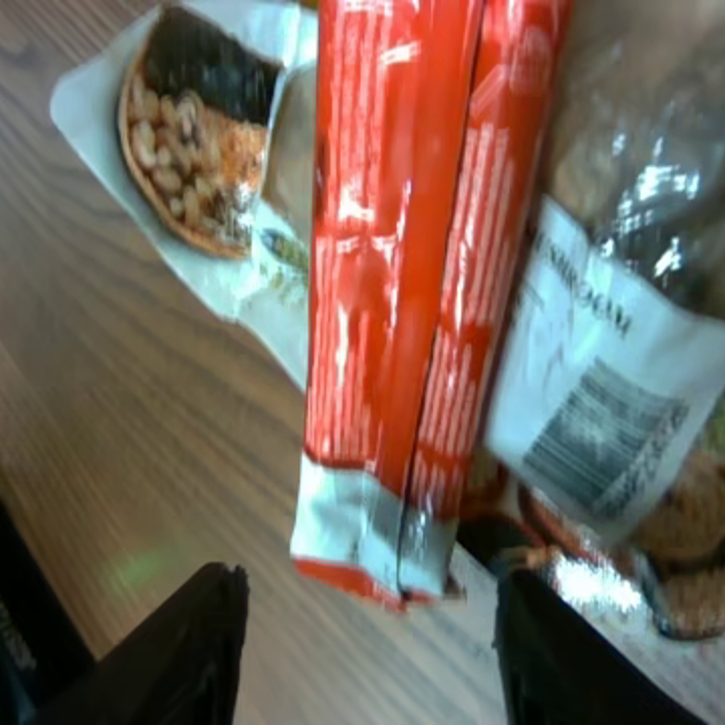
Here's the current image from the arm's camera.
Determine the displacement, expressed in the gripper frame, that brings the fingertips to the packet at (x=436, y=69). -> right 0.007m; up 0.070m; forward 0.005m
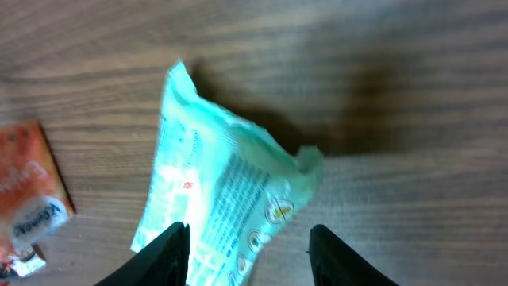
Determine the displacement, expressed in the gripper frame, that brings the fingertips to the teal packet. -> left 0.016m; up 0.020m; forward 0.031m
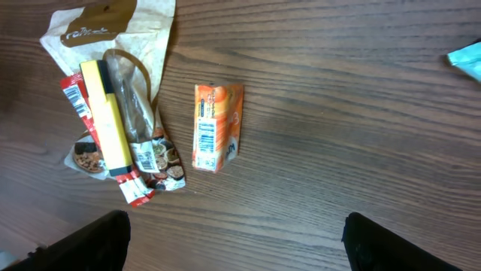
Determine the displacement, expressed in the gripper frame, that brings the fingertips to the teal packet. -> right 0.149m; up 0.051m; forward 0.095m
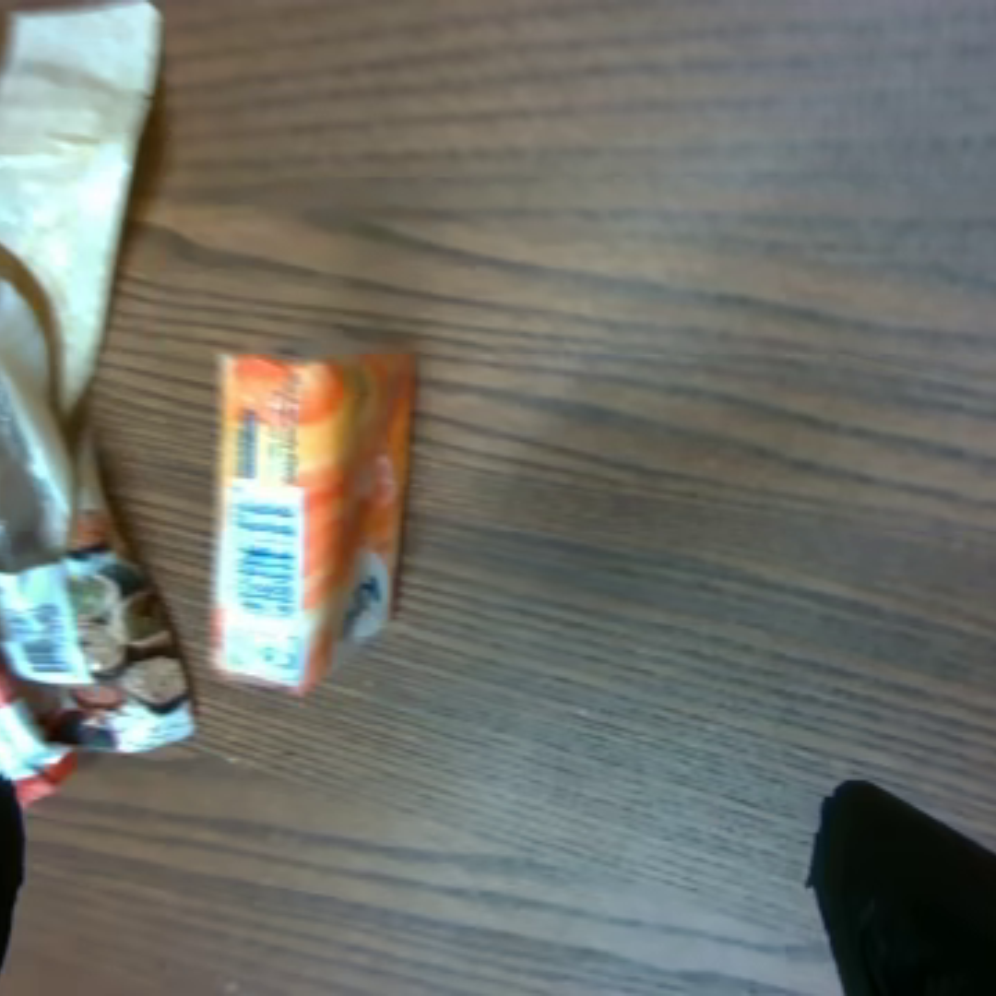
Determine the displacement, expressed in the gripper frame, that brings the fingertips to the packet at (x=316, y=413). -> left 0.022m; up 0.010m; forward 0.102m
